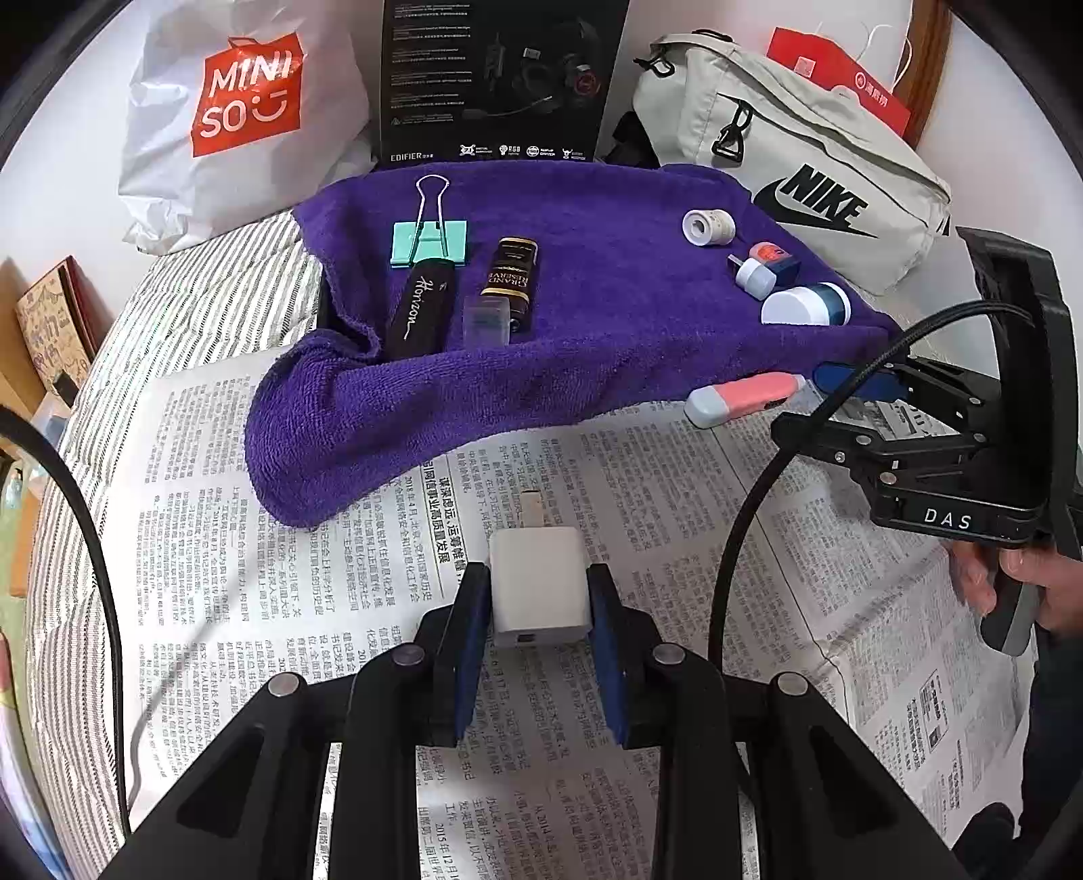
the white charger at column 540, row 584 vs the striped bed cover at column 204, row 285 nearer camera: The white charger.
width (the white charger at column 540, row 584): 3cm.
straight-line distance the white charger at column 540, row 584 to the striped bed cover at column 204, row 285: 30cm.
